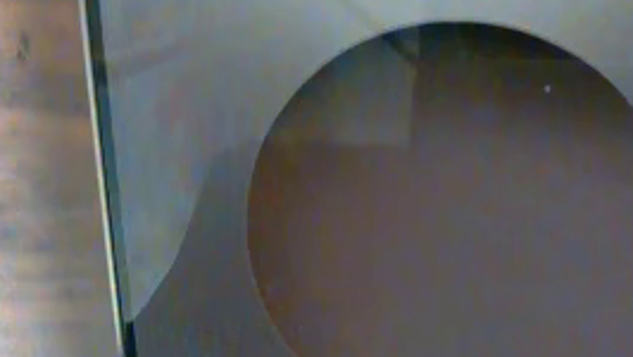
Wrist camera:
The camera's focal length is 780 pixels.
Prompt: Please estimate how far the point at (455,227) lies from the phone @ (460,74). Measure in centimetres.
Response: 1.7 centimetres

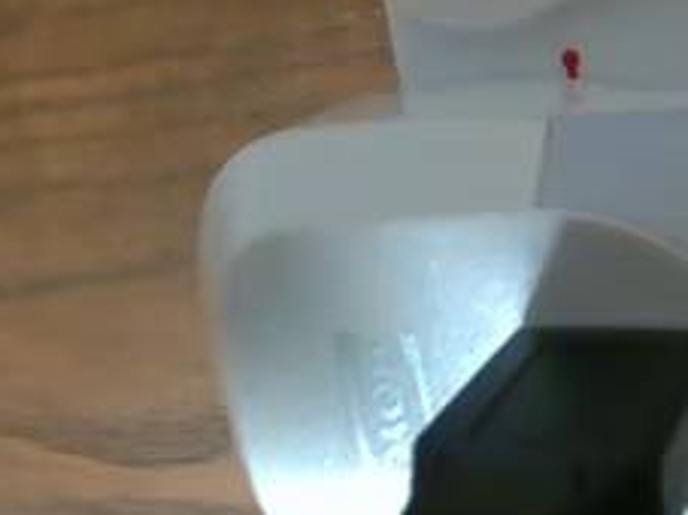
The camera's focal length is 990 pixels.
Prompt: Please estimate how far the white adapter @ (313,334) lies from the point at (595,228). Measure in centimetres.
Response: 3.0 centimetres

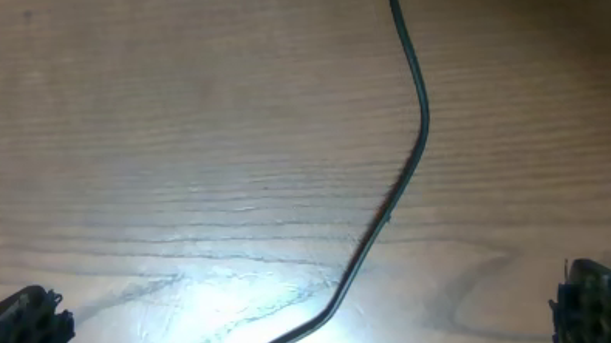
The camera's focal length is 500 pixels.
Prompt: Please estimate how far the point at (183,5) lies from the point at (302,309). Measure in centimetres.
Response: 19.1 centimetres

